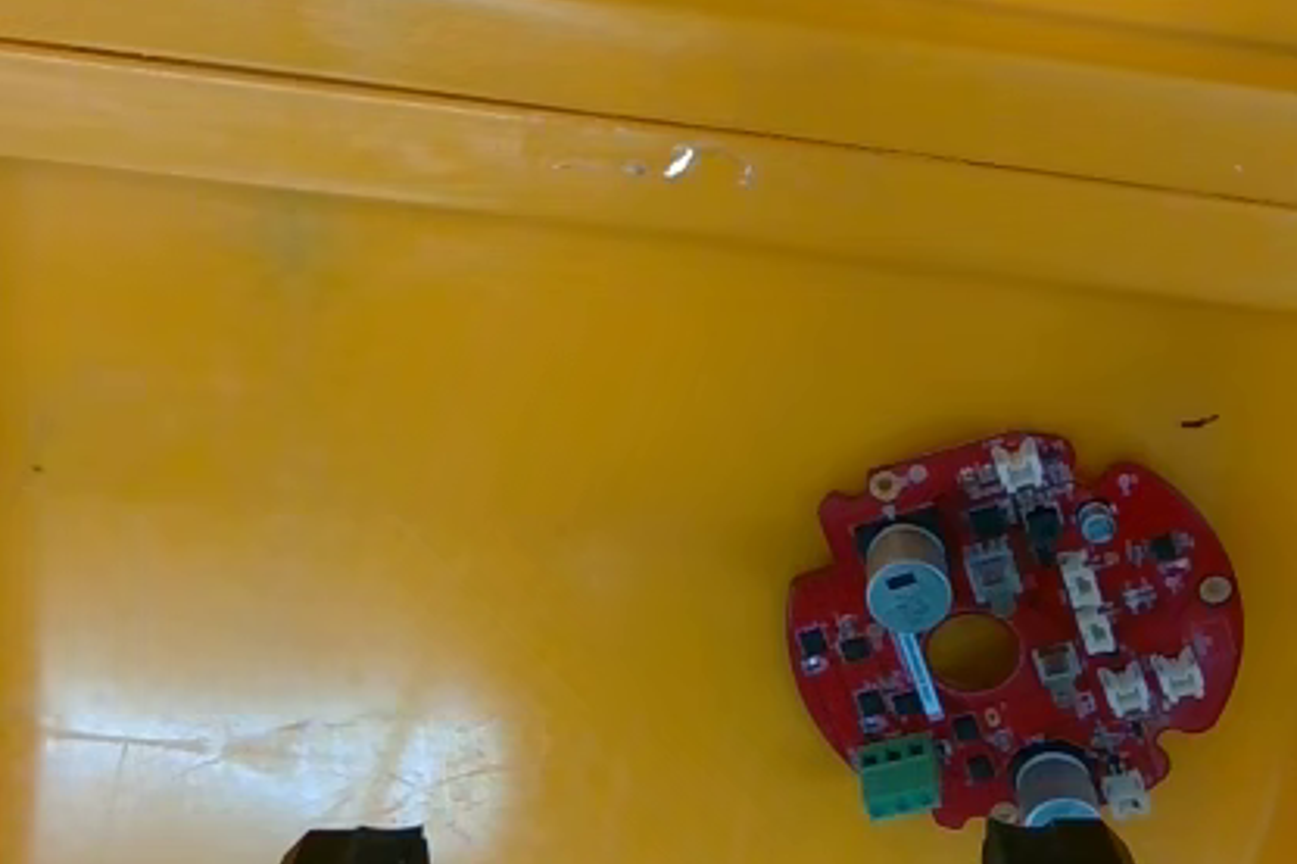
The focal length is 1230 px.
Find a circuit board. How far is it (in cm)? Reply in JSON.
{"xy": [1111, 616], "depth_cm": 24.6}
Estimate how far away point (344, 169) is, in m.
0.164
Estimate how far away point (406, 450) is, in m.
0.244
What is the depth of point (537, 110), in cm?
16.3
